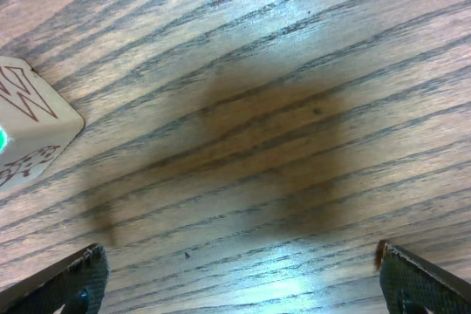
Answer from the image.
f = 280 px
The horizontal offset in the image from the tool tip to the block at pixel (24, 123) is 5.7 cm left.
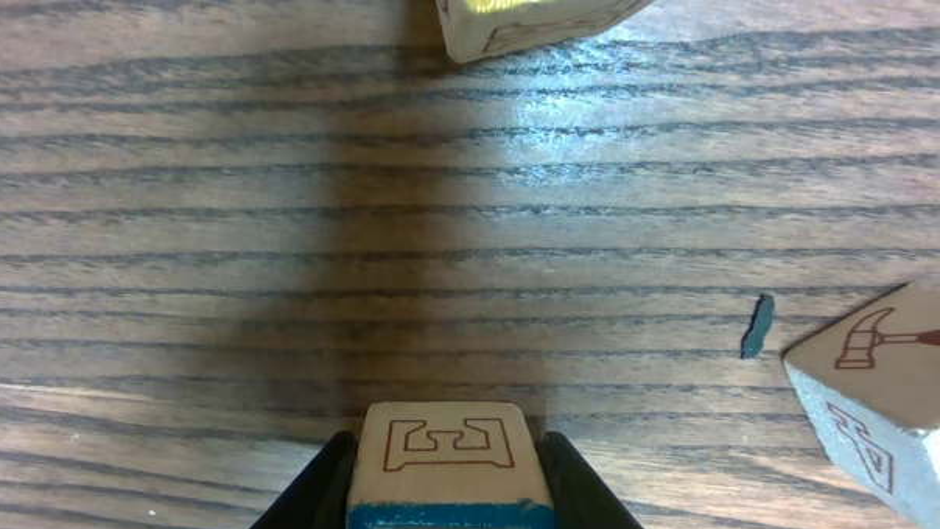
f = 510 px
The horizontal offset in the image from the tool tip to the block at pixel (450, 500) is 0.2 cm right.
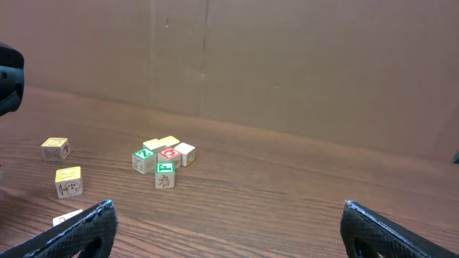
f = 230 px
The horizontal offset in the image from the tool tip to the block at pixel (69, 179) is 22.4 cm left.
